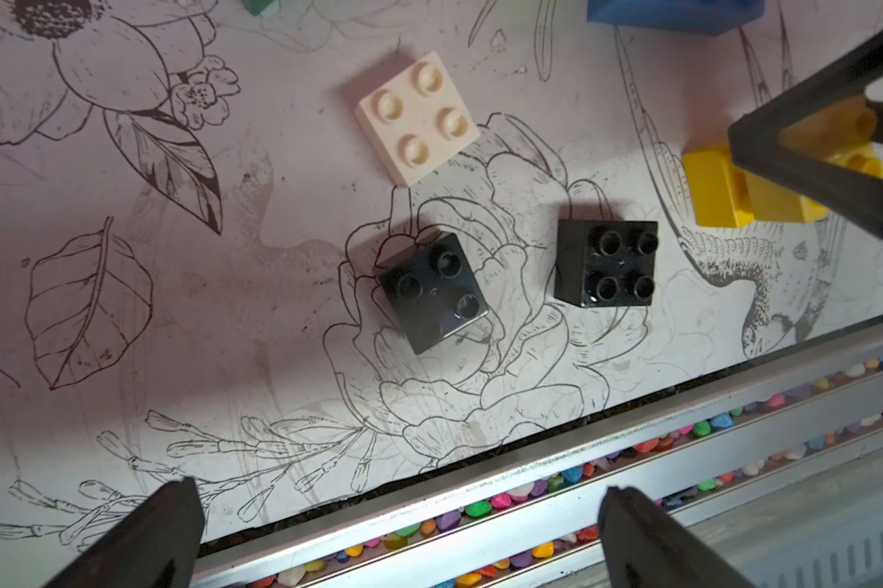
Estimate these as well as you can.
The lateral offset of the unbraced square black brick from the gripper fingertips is 8 cm right.
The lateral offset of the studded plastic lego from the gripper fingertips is 1 cm right.
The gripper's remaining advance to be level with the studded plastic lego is 7 cm.
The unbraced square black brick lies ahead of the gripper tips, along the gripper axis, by 9 cm.
